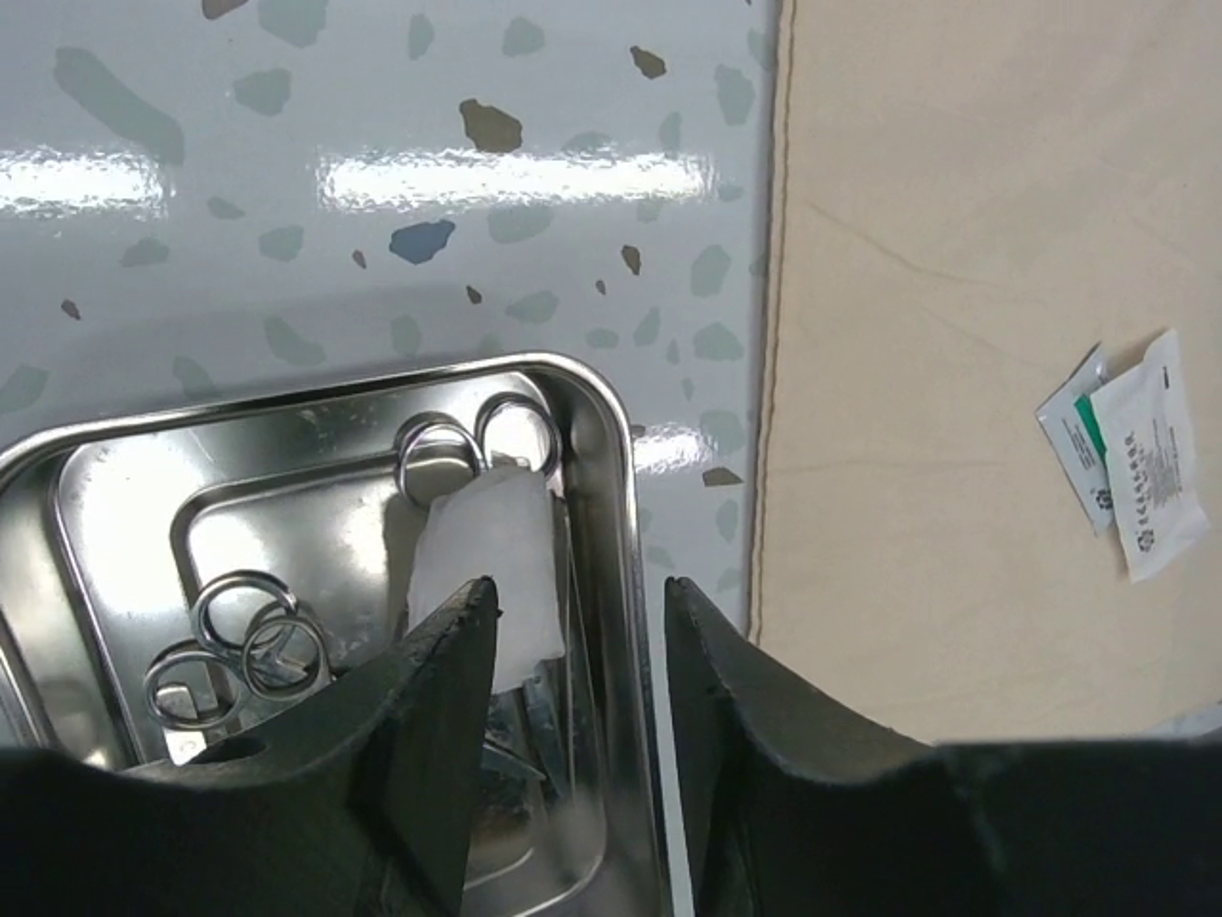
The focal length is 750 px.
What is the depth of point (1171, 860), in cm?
3.1
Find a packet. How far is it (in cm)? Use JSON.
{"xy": [1138, 409], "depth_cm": 35.4}
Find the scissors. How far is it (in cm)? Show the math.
Location: (256, 667)
Endpoints: (146, 675), (312, 620)
Span in the image = √((312 - 146)² + (675 - 620)²) = 175 px
True span ≈ 4.9 cm
Depth = focal length · true span / span in the image = 750 · 4.9 / 175 = 21.0 cm
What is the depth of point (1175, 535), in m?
0.397
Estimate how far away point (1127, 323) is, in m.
0.349
